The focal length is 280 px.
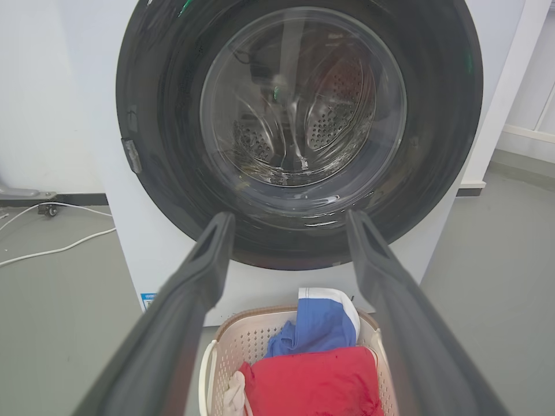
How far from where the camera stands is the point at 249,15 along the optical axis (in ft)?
1.098

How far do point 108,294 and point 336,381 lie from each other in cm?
62.0

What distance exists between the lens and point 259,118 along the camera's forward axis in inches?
17.67

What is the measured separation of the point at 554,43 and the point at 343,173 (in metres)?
1.766

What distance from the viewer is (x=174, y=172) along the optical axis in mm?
417

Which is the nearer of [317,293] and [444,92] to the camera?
[444,92]

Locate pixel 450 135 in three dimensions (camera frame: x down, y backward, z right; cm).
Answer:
(-10.6, -38.9, 25.1)

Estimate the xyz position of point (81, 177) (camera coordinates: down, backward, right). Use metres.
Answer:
(-0.110, -1.068, -0.704)

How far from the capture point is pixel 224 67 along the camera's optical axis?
382mm

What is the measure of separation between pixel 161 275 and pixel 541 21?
1.456 metres

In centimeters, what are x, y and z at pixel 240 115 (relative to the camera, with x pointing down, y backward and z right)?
(-14.2, -44.0, -5.7)

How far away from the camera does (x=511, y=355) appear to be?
60.4 cm

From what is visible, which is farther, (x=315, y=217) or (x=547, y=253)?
(x=547, y=253)

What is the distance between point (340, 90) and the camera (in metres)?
0.432

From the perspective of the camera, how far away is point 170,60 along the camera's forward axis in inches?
13.42

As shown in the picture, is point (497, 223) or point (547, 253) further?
point (497, 223)

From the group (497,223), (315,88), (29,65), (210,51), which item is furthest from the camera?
(497,223)

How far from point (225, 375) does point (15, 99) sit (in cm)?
102.9

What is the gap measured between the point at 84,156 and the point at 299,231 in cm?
91.4

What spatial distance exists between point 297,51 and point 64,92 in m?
0.872

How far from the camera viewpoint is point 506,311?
2.323ft

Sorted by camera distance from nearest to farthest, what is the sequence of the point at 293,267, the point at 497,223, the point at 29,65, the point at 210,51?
1. the point at 210,51
2. the point at 293,267
3. the point at 29,65
4. the point at 497,223

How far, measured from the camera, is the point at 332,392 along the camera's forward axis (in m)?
0.442
